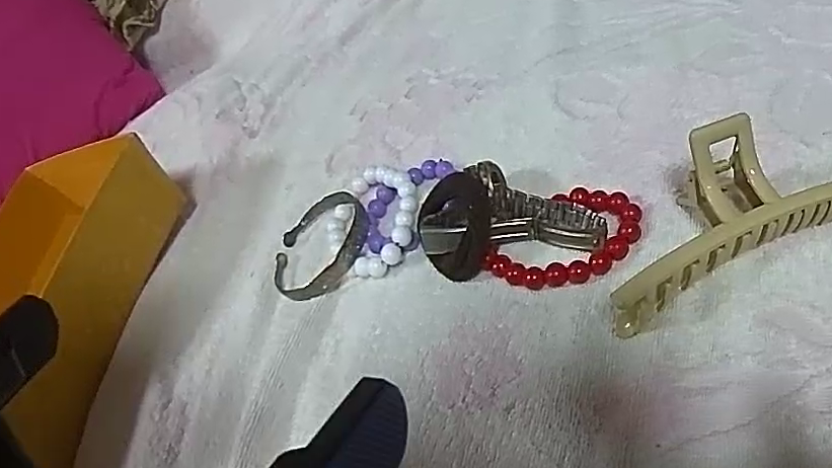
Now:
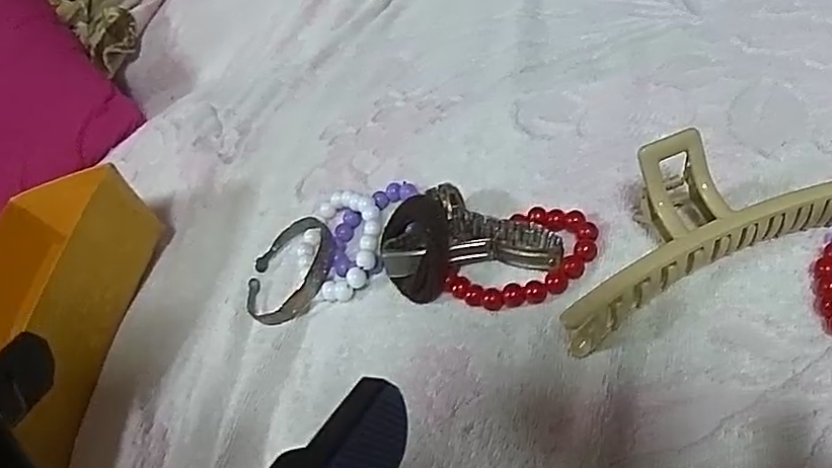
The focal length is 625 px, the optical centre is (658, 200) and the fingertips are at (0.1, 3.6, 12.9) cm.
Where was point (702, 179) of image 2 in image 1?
[750, 164]
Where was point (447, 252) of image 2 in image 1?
[487, 230]
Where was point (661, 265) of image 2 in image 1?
[710, 248]
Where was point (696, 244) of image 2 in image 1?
[744, 229]
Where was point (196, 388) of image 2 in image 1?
[217, 363]
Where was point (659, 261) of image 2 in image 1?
[708, 244]
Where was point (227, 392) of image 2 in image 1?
[251, 368]
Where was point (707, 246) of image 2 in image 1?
[755, 231]
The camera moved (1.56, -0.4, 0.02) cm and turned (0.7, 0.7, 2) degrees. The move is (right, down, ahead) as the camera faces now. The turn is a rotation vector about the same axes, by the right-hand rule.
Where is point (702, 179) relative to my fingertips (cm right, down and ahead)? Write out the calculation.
In image 1: (750, 164)
Lens distortion: small
With the camera's turn undone = (750, 164) rotated by (-0.7, -0.7, -2) degrees = (741, 169)
Shift in x = 741 − 702 = 39 px
Pixels from centre = 741 − 658 = 83 px
Depth = (focal length × move right − pixels from centre × move ahead) / shift = (625 × 1.56 − 83 × 0.02) / 39 = (975 − 1.66) / 39 = 973.34 / 39 = 25.0 cm
Right of the camera = (x − centre x) × depth / focal length = (702 − 658) × 25.0 / 625 = 1.8 cm
Down from the camera = (y − centre y) × depth / focal length = (179 − 200) × 25.0 / 625 = -0.8 cm
From the fingertips = (right, down, depth) − fingertips = (1.8, -0.8, 25.0) − (0.1, 3.6, 12.9) = (1.7, -4.4, 12.1) cm
Is that point where the fingertips would close? no
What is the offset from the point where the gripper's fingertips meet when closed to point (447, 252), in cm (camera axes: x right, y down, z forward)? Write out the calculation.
In image 1: (487, 230)
Lens distortion: too large to triangulate
Depth ≈ 25.0 cm
Right of the camera ≈ -8.8 cm
Down from the camera ≈ 2.2 cm
From the fingertips = (right, down, depth) − fingertips = (-8.8, 2.2, 25.0) − (0.1, 3.6, 12.9) = (-8.9, -1.4, 12.1) cm
Is that point where the fingertips would close? no
